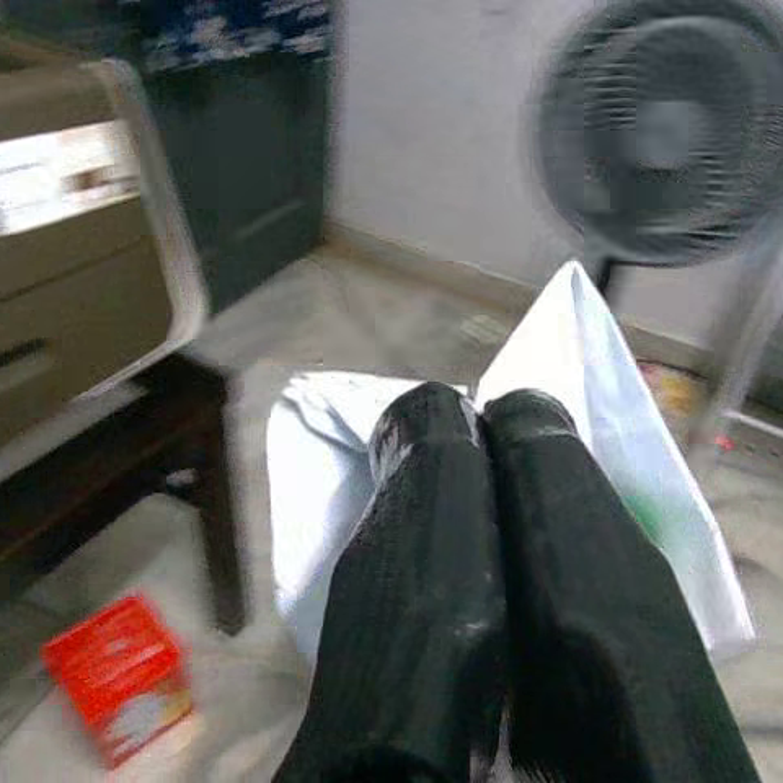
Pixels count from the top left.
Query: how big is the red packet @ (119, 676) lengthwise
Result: 16.3 centimetres
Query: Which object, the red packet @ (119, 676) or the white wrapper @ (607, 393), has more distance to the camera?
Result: The red packet
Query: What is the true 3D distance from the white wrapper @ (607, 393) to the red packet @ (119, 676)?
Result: 75.8 centimetres
